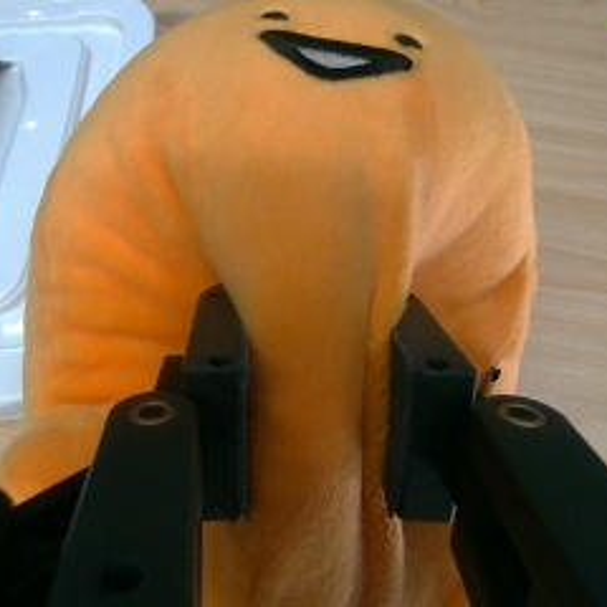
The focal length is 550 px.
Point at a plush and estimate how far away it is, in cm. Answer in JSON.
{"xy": [292, 165], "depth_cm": 8.8}
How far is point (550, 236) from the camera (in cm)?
22.7
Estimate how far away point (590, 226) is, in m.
0.228
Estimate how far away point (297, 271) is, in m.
0.088
